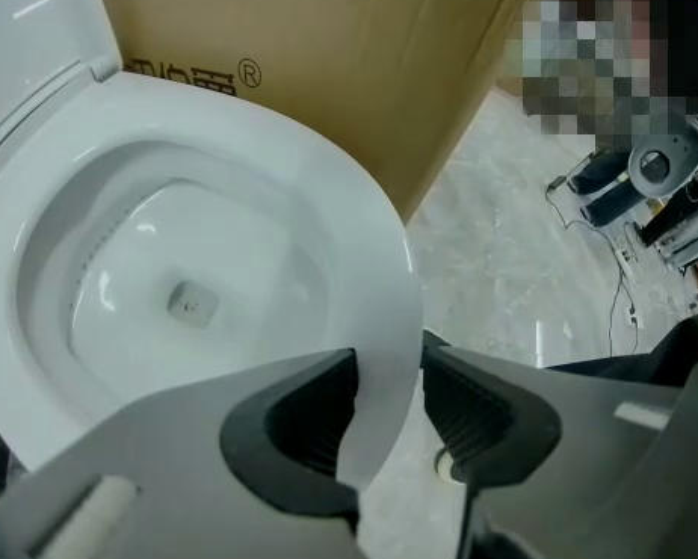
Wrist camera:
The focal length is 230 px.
Input: What's the length of the vector from pixel (239, 95) to pixel (429, 284)?
(A) 0.39 meters (B) 1.65 meters (C) 0.63 meters (D) 1.02 meters
Output: C
Input: What's the length of the vector from pixel (419, 180) to pixel (310, 41)?
(A) 0.18 meters (B) 0.62 meters (C) 0.34 meters
Output: A
Input: What's the length of the vector from pixel (520, 275) to pixel (457, 234)?
(A) 0.30 meters (B) 0.55 meters (C) 1.00 meters (D) 0.17 meters
Output: A
Input: Pick the farther one: pixel (540, 221) or pixel (457, 234).
(A) pixel (457, 234) (B) pixel (540, 221)
Output: B
